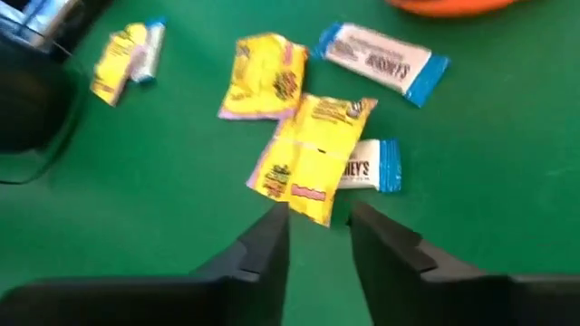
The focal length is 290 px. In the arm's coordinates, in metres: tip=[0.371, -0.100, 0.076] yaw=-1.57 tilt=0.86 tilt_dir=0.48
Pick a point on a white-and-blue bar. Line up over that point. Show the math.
White-and-blue bar: pixel (367, 167)
Going straight down, the gripper lands at: (375, 236)
Offset right in the image: about 0.001 m
Offset up in the image: about 0.040 m
Image right, in the arm's axes = (cos(yaw), sin(yaw)) = (cos(-1.57), sin(-1.57)) = (0.001, -1.000)
Image up, in the arm's axes = (-sin(yaw), cos(yaw)) = (1.000, 0.001)
Move = offset right * image right + offset up * image up = 0.001 * (0.001, -1.000) + 0.040 * (1.000, 0.001) = (0.040, -0.001) m
Target = tip + move = (0.371, -0.100) + (0.040, -0.001) = (0.411, -0.101) m
Distance to move = sqrt(0.040^2 + (-0.001)^2) = 0.040 m
Lined up already (within 0.02 m)? 0.040 >= 0.02, so no
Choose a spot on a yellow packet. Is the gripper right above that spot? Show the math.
Yellow packet: pixel (308, 157)
Going straight down, the gripper lands at: (375, 236)
Offset right in the image: about -0.033 m
Offset up in the image: about 0.051 m
Image right, in the arm's axes = (cos(yaw), sin(yaw)) = (cos(-1.57), sin(-1.57)) = (0.001, -1.000)
Image up, in the arm's axes = (-sin(yaw), cos(yaw)) = (1.000, 0.001)
Move = offset right * image right + offset up * image up = -0.033 * (0.001, -1.000) + 0.051 * (1.000, 0.001) = (0.051, 0.033) m
Target = tip + move = (0.371, -0.100) + (0.051, 0.033) = (0.422, -0.067) m
Distance to move = sqrt(0.051^2 + 0.033^2) = 0.061 m
Lined up (within 0.02 m)? 0.061 >= 0.02, so no
